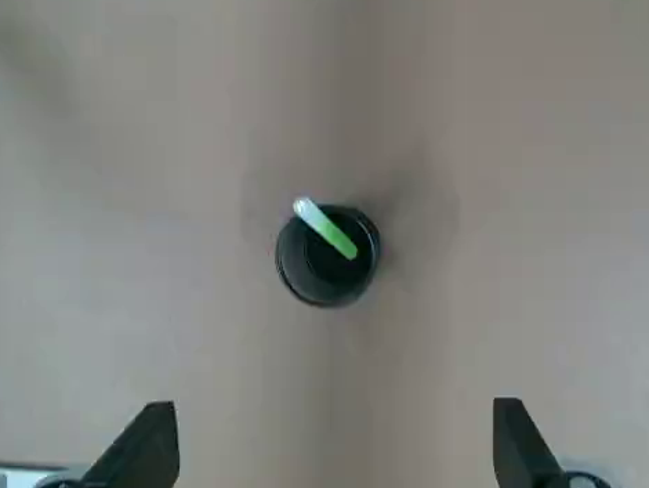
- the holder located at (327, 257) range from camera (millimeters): 541
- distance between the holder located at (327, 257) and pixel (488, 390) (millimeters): 211
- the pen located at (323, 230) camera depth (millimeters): 461
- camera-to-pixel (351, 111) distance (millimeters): 546
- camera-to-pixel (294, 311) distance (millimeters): 573
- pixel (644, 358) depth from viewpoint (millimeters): 506
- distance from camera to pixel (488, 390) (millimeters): 539
